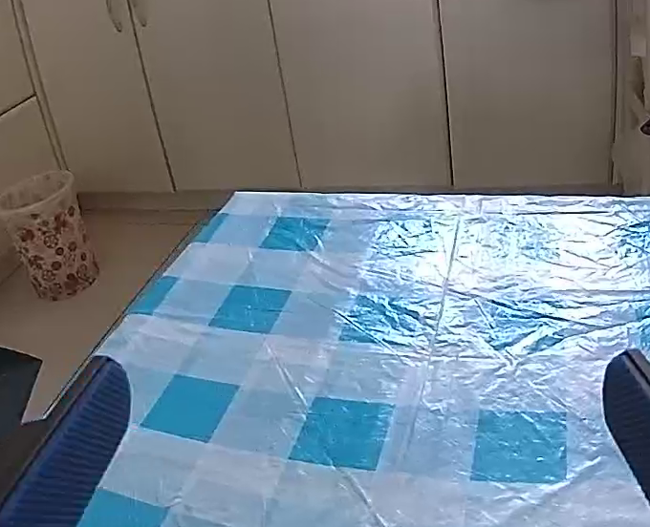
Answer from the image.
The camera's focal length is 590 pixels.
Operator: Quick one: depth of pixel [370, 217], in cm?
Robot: 57.2
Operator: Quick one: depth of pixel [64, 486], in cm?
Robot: 8.8
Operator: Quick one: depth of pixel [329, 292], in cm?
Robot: 48.5
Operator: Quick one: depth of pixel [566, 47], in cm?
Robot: 104.6
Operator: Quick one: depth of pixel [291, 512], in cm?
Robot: 31.2
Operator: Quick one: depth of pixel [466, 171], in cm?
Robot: 126.9
